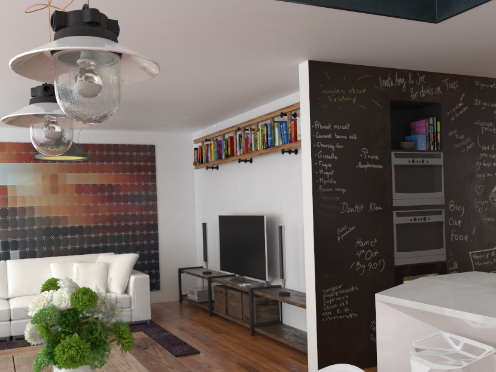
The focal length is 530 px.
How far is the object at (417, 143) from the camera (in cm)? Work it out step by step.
Endpoints: (404, 140), (426, 140)
Physical size ≈ 19.1 cm
Size in pixels = 426 - 404 = 22 px
Distance = focal length × physical size / size in pixels = 530 × 19.1 / 22 = 460.1 cm
